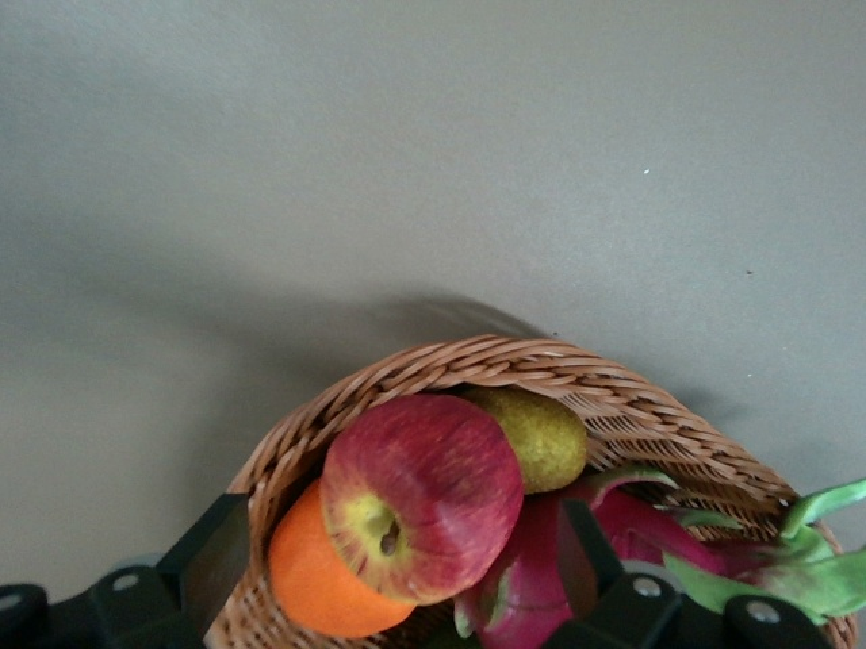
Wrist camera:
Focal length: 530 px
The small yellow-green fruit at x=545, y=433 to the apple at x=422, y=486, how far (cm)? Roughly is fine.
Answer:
About 8 cm.
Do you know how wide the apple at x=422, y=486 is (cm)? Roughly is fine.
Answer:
About 7 cm.
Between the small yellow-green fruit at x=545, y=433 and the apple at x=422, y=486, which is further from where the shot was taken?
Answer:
The small yellow-green fruit.
